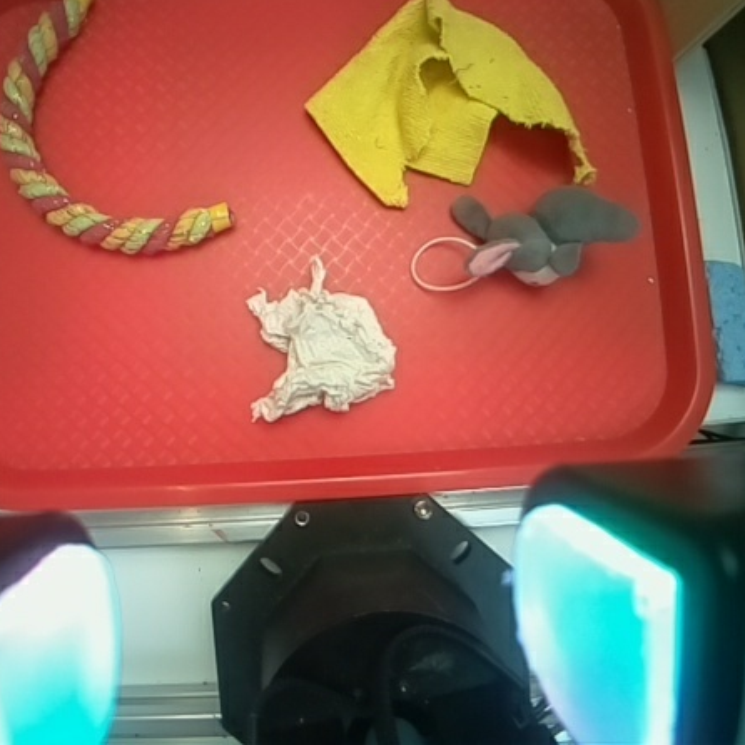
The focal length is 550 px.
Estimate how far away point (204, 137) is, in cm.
29.7
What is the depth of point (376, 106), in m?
0.29
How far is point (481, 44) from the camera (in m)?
0.28
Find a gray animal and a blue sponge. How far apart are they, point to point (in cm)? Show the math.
Gray animal: pixel (540, 244), depth ≈ 26.0 cm
Blue sponge: pixel (740, 364), depth ≈ 28.2 cm
Difference across the image ≈ 13.4 cm
Depth difference = 28.2 - 26.0 = 2.2 cm
Total distance = sqrt(difference across the image^2 + depth difference^2) = sqrt(13.4^2 + 2.2^2) = 13.6 cm
